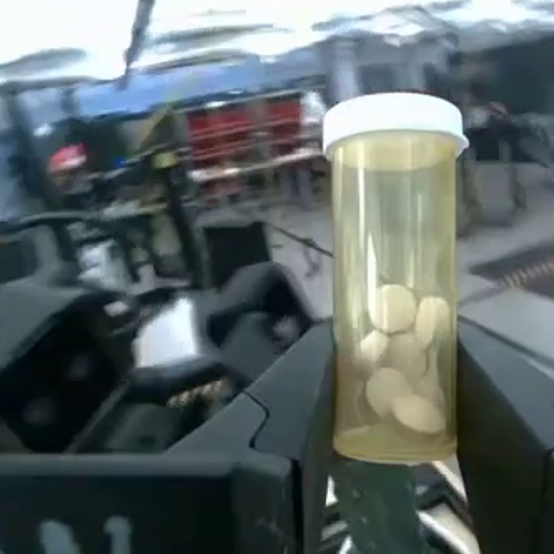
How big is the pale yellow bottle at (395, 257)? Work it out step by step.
Physical span ~ 6.4 cm
Edges: (395, 93), (395, 461)
Span in the image = 461 - 93 = 368 px
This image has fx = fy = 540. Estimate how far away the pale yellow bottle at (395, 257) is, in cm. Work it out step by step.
Distance from the camera = focal length * physical span / span in the image = 540 * 6.4 / 368 = 9.4 cm
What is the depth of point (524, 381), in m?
0.078
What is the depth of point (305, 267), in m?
4.903
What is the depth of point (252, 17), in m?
3.985
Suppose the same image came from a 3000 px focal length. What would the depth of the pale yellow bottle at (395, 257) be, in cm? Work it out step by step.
Distance from the camera = focal length * physical span / span in the image = 3000 * 6.4 / 368 = 52.2 cm
